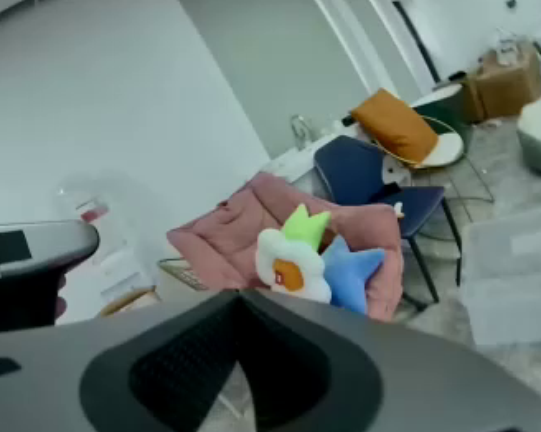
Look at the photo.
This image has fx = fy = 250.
| the pillows located at [307, 256]/the spot at pixel [32, 206] farther from lens | the spot at pixel [32, 206] |
| camera range to the spot at pixel [94, 195] | 1.25 m |
| distance camera to the spot at pixel [216, 43] | 1.59 m |
